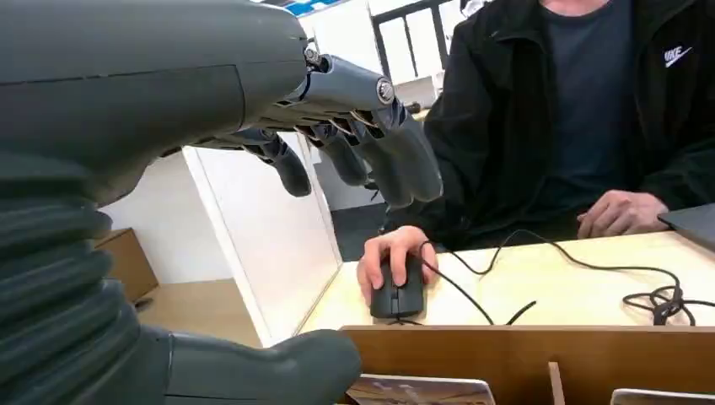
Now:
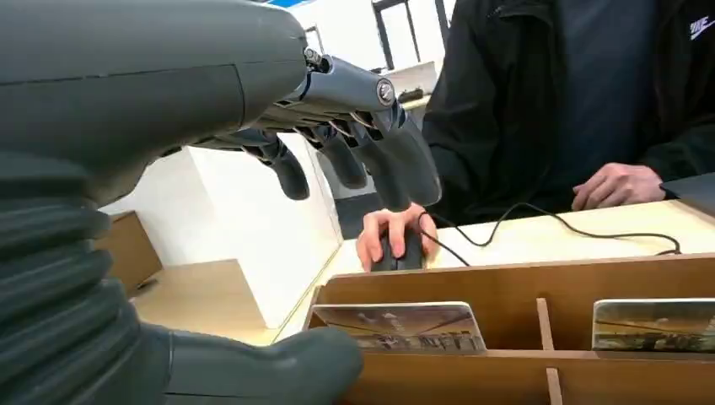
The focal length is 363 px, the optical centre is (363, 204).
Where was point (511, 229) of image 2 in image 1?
[511, 257]
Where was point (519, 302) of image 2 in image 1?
[530, 363]
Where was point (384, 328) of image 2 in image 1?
[398, 394]
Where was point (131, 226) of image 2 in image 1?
[129, 243]
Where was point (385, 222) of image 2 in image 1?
[387, 248]
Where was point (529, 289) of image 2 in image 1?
[540, 351]
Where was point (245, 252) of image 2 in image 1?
[246, 279]
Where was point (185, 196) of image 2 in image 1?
[183, 214]
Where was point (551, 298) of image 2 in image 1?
[563, 362]
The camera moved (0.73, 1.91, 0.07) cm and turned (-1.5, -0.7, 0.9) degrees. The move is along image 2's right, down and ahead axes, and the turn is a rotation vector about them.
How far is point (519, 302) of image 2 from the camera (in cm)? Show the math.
Same point in image 1: (530, 363)
Lens distortion: small
With the camera's turn undone = (530, 363) rotated by (1.5, 0.7, -0.9) degrees = (536, 350)
Disparity in y = 350 - 302 = 48 px
Pixels from centre = 350 - 204 = 146 px
Depth = (focal length * move down - pixels from centre * move ahead) / disparity = (363 * 1.91 - 146 * 0.07) / 48 = (693.33 - 10.22) / 48 = 683.11 / 48 = 14.2 cm
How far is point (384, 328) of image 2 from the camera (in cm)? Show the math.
Same point in image 1: (398, 394)
Lens distortion: small
With the camera's turn undone = (398, 394) rotated by (1.5, 0.7, -0.9) degrees = (405, 382)
Disparity in y = 382 - 328 = 54 px
Pixels from centre = 382 - 204 = 178 px
Depth = (focal length * move down - pixels from centre * move ahead) / disparity = (363 * 1.91 - 178 * 0.07) / 54 = (693.33 - 12.46) / 54 = 680.87 / 54 = 12.6 cm
